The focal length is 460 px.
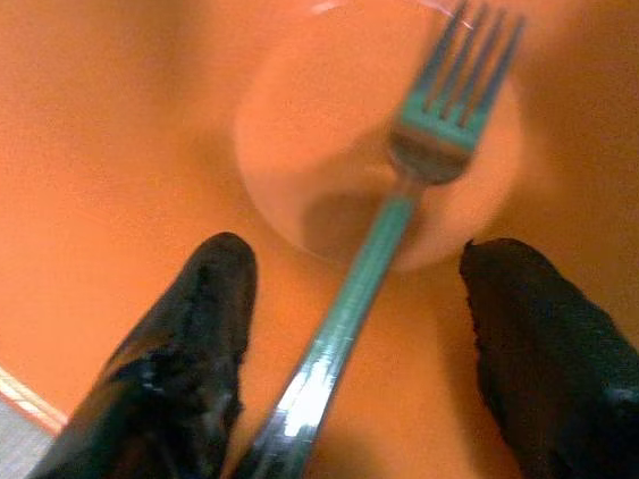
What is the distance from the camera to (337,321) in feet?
0.316

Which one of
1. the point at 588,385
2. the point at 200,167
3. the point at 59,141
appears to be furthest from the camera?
the point at 200,167

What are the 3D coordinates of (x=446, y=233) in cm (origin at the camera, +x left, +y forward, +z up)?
(-3.5, 12.4, 0.2)

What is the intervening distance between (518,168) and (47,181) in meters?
0.118

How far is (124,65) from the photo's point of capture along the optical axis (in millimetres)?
119

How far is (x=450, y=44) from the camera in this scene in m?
0.130

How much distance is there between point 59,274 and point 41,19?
60mm

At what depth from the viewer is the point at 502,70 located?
12.6 centimetres

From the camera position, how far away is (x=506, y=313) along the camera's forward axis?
3.04 inches

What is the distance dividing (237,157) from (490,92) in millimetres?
75

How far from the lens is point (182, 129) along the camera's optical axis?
0.425 feet

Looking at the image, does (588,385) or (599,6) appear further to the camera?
(599,6)

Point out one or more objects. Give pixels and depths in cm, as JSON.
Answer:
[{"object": "metal fork", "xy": [419, 181], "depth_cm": 12.5}]

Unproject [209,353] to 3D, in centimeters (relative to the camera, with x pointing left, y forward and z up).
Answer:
(1.7, 7.0, -1.7)

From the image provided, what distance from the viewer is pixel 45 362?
0.277ft

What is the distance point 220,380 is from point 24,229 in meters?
0.059

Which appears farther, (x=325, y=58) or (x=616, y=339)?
(x=325, y=58)

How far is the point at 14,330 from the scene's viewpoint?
0.086m
